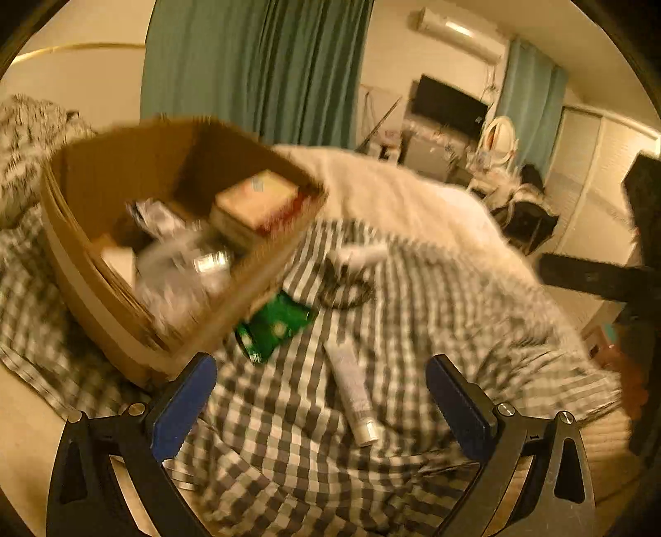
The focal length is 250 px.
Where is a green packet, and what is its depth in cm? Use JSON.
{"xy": [274, 326], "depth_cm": 25.3}
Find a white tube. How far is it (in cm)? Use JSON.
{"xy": [353, 394], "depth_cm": 21.3}
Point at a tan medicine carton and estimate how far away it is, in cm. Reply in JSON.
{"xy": [254, 203], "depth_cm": 24.4}
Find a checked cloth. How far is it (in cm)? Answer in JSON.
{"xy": [288, 454], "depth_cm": 17.4}
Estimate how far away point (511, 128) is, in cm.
164.2
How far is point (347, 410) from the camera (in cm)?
20.3
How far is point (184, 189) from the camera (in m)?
0.356
